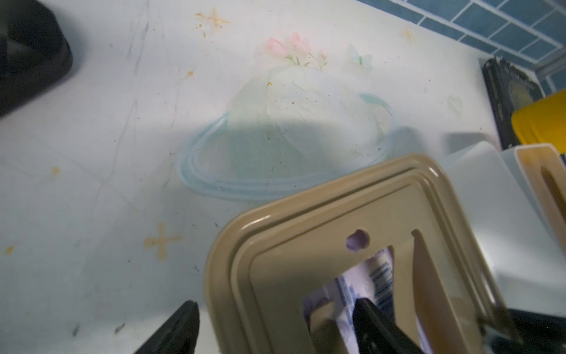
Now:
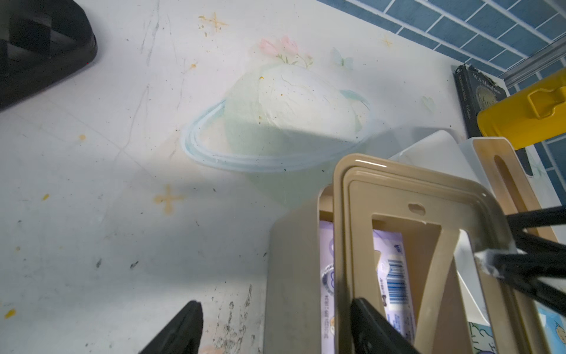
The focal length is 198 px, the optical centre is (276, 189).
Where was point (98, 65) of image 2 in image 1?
[75, 78]
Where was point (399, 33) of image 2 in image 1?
[420, 23]
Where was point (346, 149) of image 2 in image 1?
[368, 164]
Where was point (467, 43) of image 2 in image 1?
[496, 33]
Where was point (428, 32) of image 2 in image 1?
[453, 21]
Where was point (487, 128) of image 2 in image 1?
[524, 131]
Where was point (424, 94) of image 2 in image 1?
[451, 94]
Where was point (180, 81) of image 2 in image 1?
[174, 93]
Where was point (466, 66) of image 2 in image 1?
[497, 60]
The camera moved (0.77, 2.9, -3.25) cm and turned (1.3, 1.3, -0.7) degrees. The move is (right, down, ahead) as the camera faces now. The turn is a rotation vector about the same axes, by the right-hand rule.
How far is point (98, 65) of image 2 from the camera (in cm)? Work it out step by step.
Same point in image 1: (75, 78)
Lens distortion: small, but non-square pixels can throw off triangulation
Depth by eye ≈ 18.4 cm
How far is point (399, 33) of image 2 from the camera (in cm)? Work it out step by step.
Same point in image 1: (420, 23)
Lens distortion: small, but non-square pixels can throw off triangulation
Depth by eye ≈ 43.2 cm
